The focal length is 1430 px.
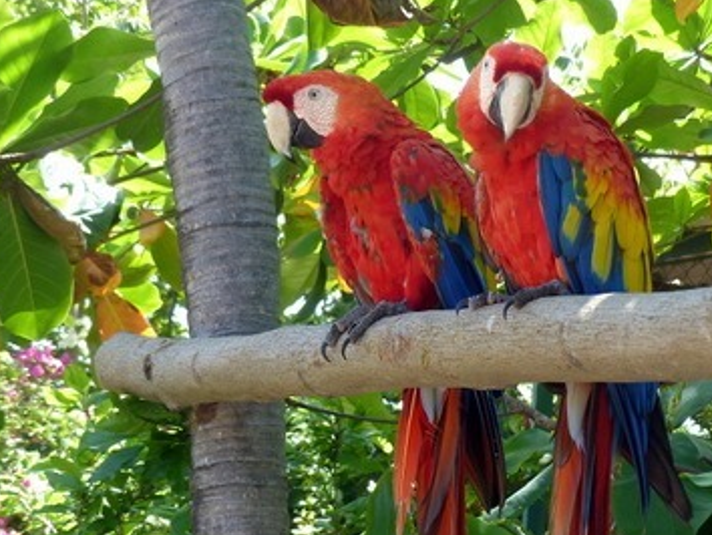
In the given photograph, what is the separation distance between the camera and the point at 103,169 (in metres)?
2.30

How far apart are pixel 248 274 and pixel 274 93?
356 mm

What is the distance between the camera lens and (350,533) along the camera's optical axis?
2.14 metres

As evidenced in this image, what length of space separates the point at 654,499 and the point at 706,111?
71cm

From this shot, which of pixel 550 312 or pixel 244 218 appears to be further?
pixel 244 218

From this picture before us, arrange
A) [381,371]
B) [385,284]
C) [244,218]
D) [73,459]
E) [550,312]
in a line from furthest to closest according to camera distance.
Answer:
[73,459] → [385,284] → [244,218] → [381,371] → [550,312]

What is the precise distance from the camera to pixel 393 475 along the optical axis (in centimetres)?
154

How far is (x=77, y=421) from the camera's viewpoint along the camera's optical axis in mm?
3526

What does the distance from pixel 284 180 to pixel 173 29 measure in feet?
1.98

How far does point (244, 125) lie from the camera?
141 cm

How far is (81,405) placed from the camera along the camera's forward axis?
8.55ft

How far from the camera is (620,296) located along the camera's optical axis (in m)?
0.95

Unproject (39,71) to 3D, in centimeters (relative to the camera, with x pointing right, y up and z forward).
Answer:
(-34, 21, 156)

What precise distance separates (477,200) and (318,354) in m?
0.46

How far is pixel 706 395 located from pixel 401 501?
1.45ft

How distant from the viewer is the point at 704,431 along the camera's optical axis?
351cm

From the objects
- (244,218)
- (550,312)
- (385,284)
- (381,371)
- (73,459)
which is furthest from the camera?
(73,459)

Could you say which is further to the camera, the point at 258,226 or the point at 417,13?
the point at 417,13

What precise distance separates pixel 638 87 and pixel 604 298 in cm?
87

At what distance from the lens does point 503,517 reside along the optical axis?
66.4 inches

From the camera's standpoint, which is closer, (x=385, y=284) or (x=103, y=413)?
(x=385, y=284)

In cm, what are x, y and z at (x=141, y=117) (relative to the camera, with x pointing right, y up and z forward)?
(-26, 18, 175)

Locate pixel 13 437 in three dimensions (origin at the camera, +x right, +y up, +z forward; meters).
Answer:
(-1.20, -0.60, 5.06)
